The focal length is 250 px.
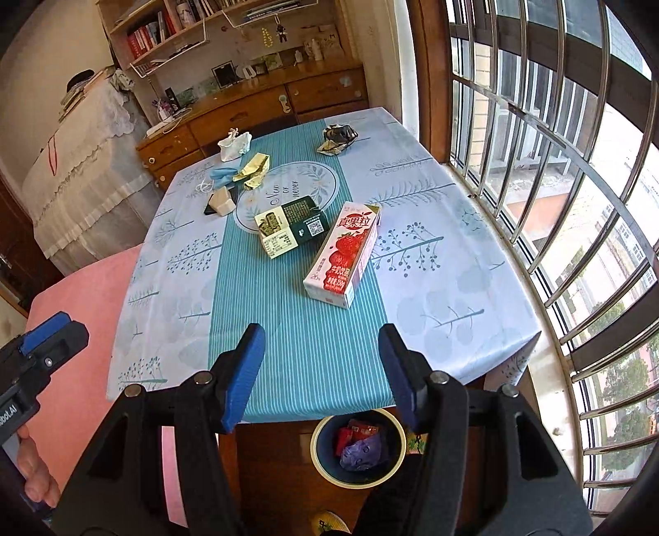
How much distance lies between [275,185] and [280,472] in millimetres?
930

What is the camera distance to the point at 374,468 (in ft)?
1.792

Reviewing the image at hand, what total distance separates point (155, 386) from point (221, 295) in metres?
0.178

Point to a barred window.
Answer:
[556, 173]

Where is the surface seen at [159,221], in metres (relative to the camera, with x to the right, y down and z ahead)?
(-0.399, -0.092, 0.525)

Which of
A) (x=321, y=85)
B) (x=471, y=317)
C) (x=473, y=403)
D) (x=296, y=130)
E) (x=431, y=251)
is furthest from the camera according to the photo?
(x=321, y=85)

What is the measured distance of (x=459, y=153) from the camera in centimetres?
84.9

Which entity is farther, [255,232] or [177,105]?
[177,105]

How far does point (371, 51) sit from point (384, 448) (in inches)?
50.71

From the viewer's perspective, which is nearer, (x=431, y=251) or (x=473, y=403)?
(x=473, y=403)

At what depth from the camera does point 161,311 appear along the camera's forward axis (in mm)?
354

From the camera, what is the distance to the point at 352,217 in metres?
0.324

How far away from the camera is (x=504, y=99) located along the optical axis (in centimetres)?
44.3

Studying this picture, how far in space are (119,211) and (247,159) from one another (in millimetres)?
1158

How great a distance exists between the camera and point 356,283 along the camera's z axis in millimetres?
290

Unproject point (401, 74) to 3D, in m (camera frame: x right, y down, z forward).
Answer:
(0.242, -0.565, 0.598)

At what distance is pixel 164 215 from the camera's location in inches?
21.17

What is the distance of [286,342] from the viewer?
284 mm
